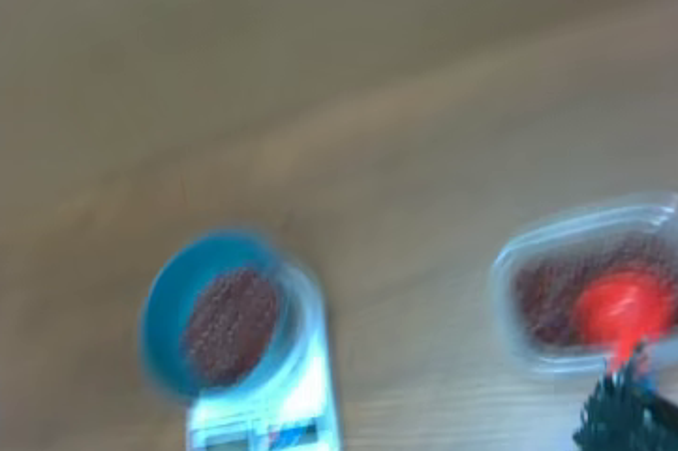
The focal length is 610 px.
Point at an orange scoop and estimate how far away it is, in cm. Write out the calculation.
Pixel: (626, 303)
Edge pixels: (586, 339), (663, 282)
Size in the image = sqrt((663 - 586)^2 + (339 - 282)^2) = 96 px
True size: about 7.6 cm
Distance = focal length * true size / size in the image = 610 * 7.6 / 96 = 48.3 cm
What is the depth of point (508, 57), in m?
0.689
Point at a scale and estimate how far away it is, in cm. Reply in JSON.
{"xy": [263, 431], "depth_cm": 59.8}
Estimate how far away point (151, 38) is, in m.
0.688
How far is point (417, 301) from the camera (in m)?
0.606
